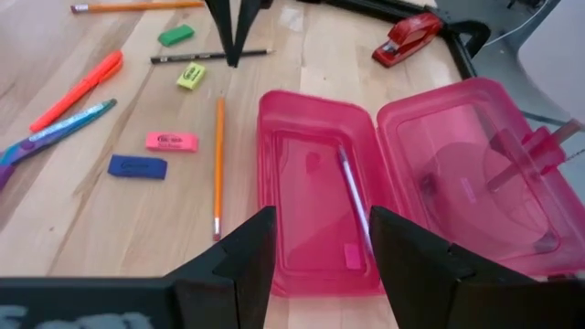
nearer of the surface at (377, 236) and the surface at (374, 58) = the surface at (377, 236)
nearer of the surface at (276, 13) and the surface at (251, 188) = the surface at (251, 188)
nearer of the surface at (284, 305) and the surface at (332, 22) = the surface at (284, 305)
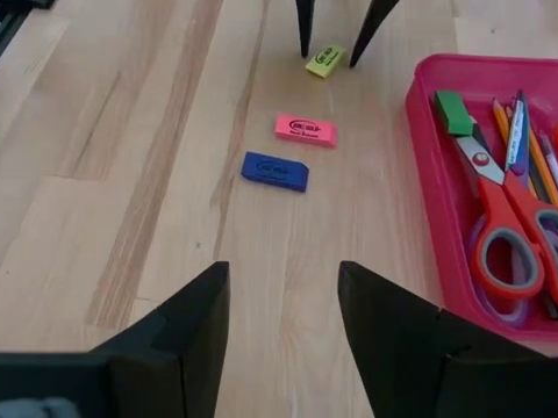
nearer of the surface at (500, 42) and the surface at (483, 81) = the surface at (483, 81)
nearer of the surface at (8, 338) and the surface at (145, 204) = the surface at (8, 338)
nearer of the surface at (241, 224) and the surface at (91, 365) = the surface at (91, 365)
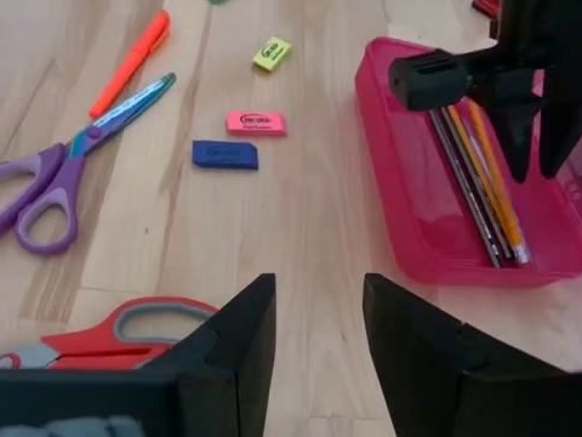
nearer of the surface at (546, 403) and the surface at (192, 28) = the surface at (546, 403)
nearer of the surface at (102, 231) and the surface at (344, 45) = the surface at (102, 231)
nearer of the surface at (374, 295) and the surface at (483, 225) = the surface at (374, 295)
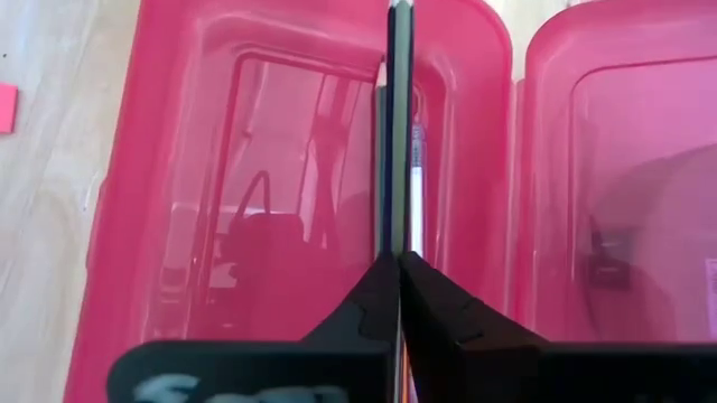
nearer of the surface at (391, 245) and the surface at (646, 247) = the surface at (391, 245)
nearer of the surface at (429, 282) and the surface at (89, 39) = the surface at (429, 282)
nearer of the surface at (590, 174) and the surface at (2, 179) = the surface at (2, 179)
